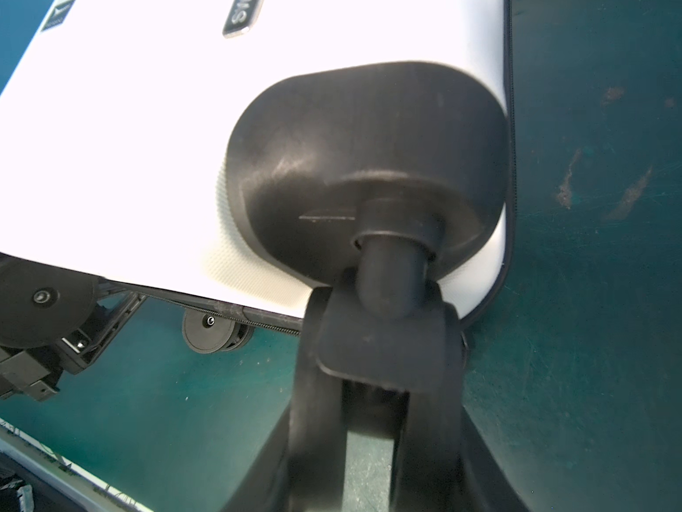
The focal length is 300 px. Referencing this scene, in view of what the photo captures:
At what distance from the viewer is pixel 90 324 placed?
0.909 feet

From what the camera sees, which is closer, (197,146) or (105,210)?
(197,146)

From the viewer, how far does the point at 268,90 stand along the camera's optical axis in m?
0.08

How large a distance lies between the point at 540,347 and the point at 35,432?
60.6 cm

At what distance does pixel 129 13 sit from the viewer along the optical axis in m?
0.17

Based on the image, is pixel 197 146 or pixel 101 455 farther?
pixel 101 455

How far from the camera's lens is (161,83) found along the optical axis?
0.438 feet

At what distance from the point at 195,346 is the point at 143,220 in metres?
0.23

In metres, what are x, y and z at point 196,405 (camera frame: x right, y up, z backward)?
(-0.154, -0.151, -0.338)

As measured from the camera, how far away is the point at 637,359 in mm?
201

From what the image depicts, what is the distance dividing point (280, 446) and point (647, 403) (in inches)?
10.43

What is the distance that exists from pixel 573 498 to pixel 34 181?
0.37 metres

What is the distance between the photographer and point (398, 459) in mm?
67

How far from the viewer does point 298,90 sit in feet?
0.25

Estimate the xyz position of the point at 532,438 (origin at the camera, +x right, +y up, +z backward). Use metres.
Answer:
(0.144, -0.127, -0.215)

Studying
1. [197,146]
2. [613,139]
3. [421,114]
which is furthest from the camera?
[613,139]

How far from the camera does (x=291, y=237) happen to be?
80mm
